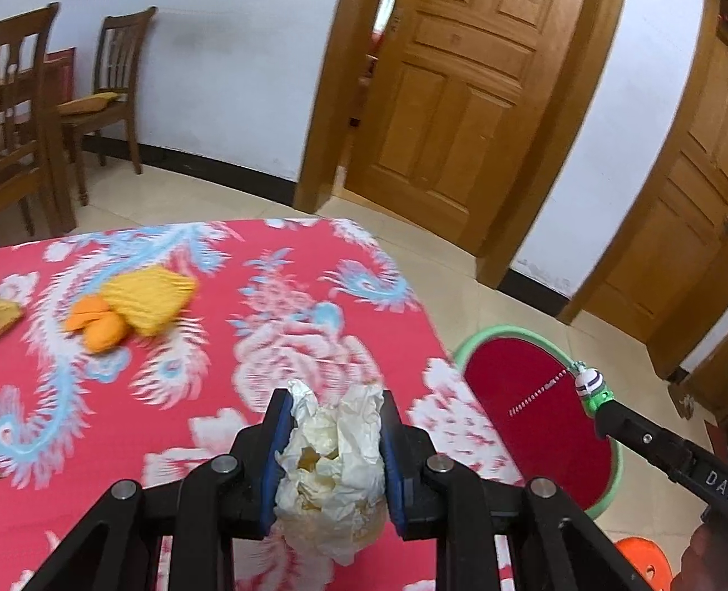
Is the spot at pixel (337, 38) nearer the camera than the spot at pixel (234, 203), or is it the reverse?
=> Pretty sure it's the spot at pixel (337, 38).
How much distance separates the camera from the spot at pixel (337, 350) (cm)?
=> Estimated at 27.6 cm.
What's the range from the camera to the spot at pixel (539, 406) (cm)?
=> Approximately 42.2 cm.
Please determine whether the spot at pixel (538, 437) is closer to the camera than the spot at pixel (464, 224). Answer yes or no.
=> yes
